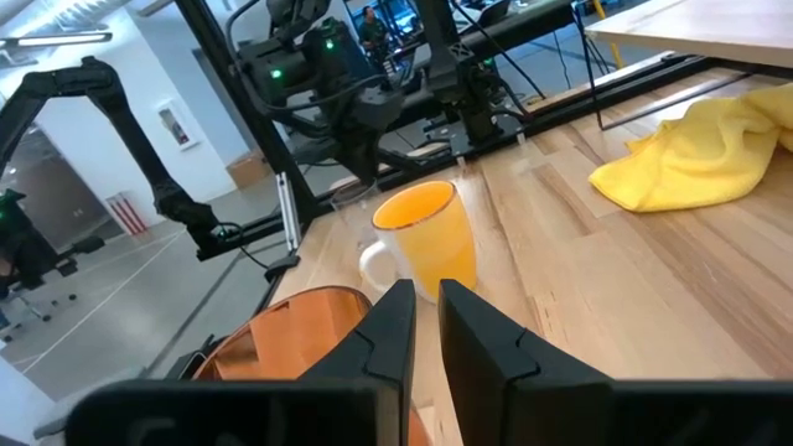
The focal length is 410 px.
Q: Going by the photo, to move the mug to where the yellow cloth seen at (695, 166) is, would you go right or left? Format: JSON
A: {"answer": "right"}
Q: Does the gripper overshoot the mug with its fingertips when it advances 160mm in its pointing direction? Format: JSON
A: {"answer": false}
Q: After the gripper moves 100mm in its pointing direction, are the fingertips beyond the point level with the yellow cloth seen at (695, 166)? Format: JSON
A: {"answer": false}
